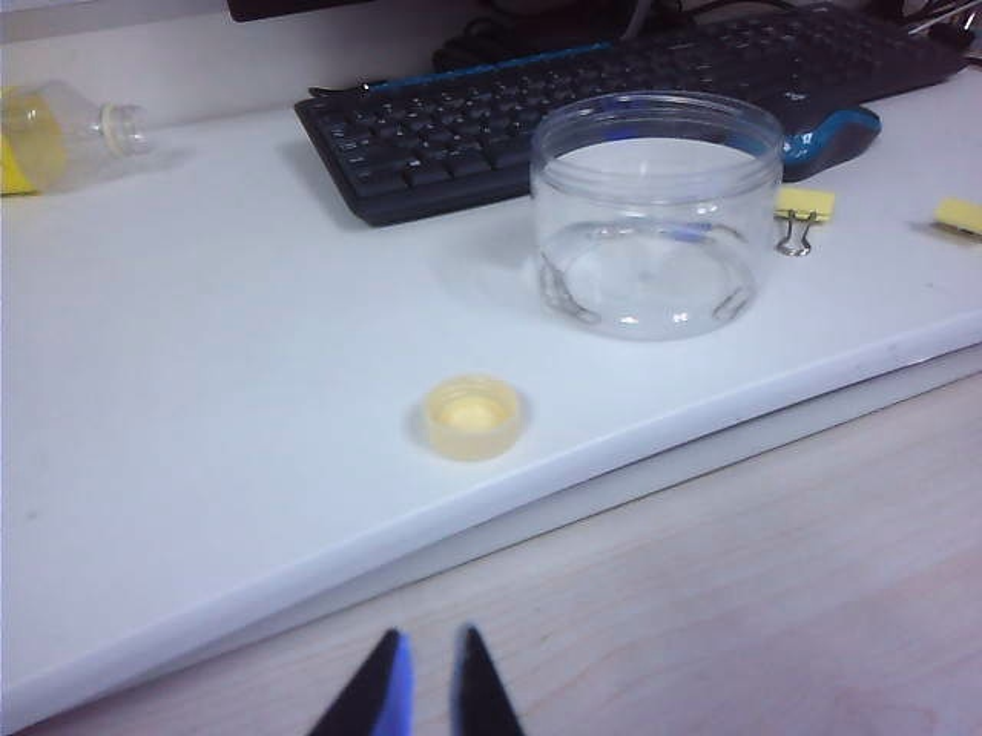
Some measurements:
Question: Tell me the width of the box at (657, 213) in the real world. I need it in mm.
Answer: Something like 96mm.

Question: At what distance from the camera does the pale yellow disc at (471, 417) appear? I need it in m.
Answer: About 0.241m.

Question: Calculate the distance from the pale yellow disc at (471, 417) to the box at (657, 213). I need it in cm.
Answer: Looks like 10.2cm.

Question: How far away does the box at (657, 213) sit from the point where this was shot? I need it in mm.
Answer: Close to 258mm.

